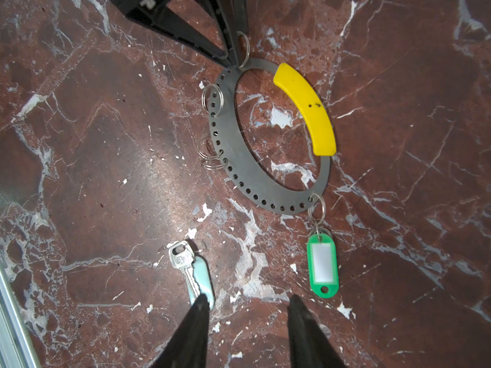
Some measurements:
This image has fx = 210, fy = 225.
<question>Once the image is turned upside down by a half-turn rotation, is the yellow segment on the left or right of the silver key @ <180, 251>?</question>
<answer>Left.</answer>
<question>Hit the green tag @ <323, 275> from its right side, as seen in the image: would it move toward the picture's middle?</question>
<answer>Yes.</answer>
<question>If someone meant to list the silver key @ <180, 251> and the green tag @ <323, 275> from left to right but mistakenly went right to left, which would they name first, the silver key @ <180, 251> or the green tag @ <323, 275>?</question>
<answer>The green tag.</answer>
